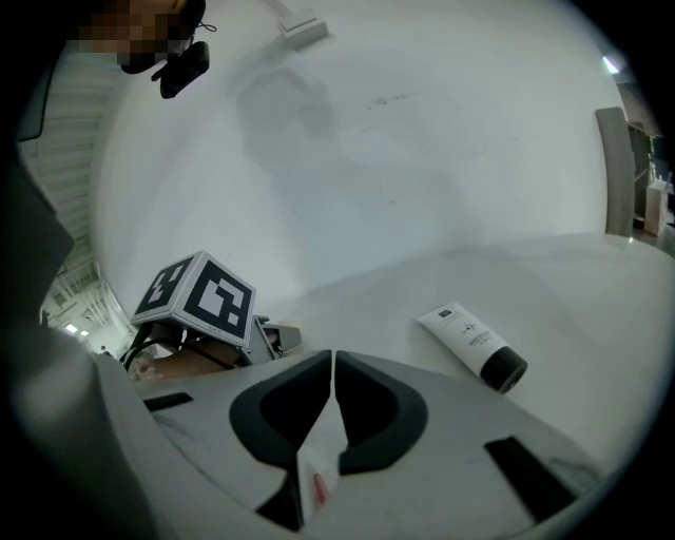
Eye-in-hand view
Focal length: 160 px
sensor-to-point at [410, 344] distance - 6 inches
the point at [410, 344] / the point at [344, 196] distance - 11 inches
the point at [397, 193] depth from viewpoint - 11 inches
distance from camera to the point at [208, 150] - 11 inches
